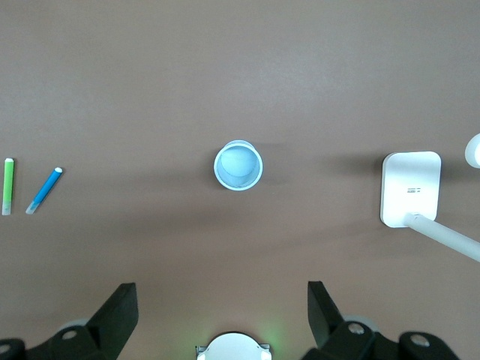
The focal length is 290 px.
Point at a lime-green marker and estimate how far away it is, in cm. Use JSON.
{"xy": [9, 161], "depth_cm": 62.6}
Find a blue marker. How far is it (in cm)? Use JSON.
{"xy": [54, 176], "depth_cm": 63.4}
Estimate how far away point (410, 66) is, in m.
0.592
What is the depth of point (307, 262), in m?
0.685
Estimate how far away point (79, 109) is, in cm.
61.6
